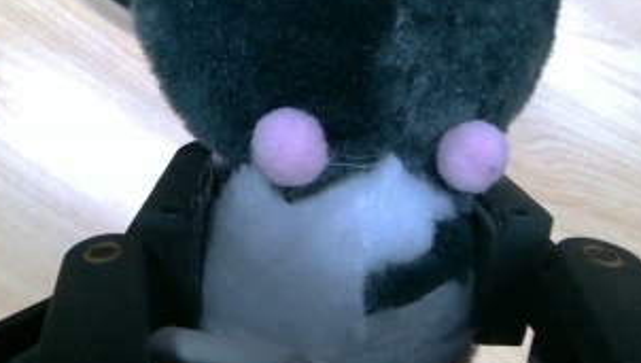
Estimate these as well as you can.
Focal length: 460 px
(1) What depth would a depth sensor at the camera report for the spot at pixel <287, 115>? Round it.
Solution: 6cm
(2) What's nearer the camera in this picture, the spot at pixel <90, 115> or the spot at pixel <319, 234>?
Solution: the spot at pixel <319, 234>
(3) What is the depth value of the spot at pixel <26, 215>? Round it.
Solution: 29cm
